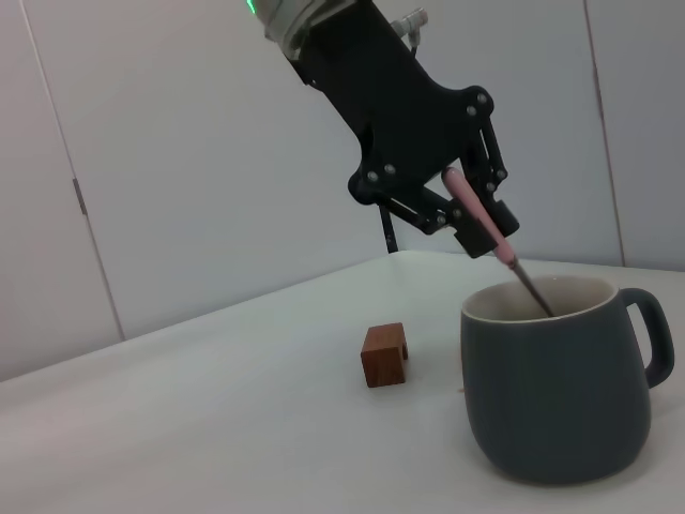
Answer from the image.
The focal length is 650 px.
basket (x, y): not visible
